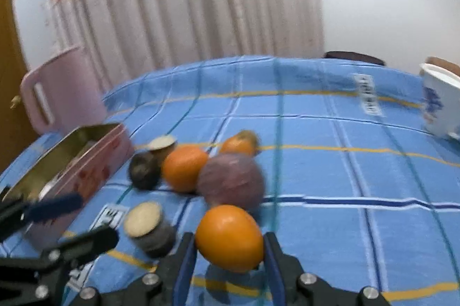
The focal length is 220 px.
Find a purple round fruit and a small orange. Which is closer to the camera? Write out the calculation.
Purple round fruit: at (233, 179), depth ≈ 14.0 cm
Small orange: at (237, 145), depth ≈ 18.6 cm
Depths: 14.0 < 18.6
Closer: purple round fruit
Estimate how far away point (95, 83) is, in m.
0.415
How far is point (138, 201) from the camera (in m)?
0.201
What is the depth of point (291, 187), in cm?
18.1
